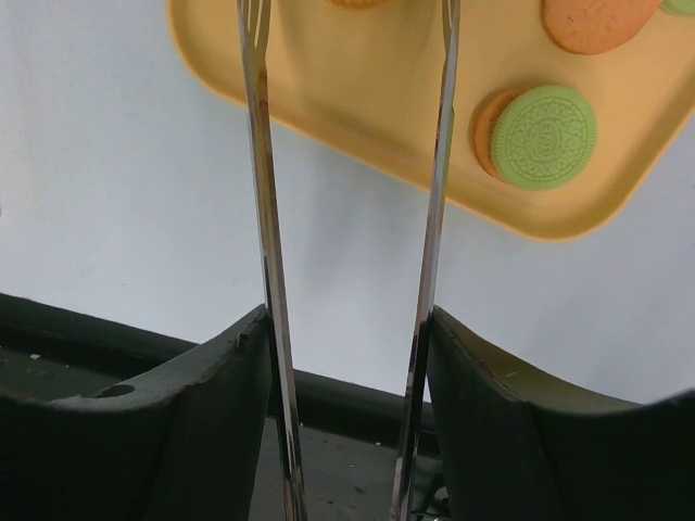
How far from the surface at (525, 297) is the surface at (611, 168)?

7.7cm.

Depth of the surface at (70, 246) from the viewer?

24.1cm.

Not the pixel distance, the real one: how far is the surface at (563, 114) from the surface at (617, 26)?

3.7cm.

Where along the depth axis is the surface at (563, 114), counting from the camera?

17.6cm.

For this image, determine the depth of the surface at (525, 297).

23.1cm.

